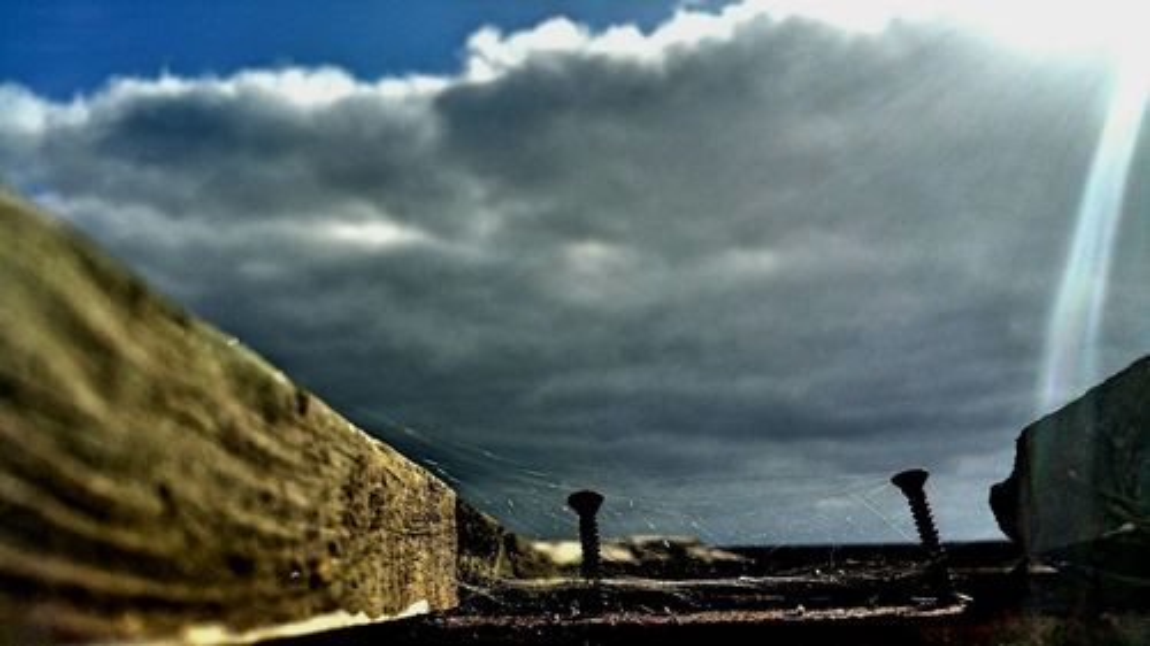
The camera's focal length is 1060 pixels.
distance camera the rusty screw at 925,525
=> 24.8 cm.
